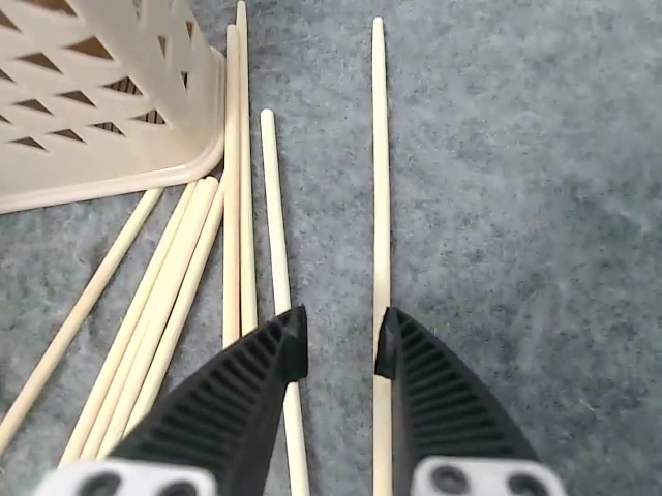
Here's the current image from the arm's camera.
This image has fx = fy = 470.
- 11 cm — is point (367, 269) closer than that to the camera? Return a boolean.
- False
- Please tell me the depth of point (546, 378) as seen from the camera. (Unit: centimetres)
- Approximately 14.9 cm.
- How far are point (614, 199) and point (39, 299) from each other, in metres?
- Approximately 0.224 m.
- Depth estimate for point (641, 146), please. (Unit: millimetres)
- Approximately 169 mm.
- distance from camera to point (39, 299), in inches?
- Approximately 7.5 in.
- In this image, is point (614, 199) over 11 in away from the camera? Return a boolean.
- False
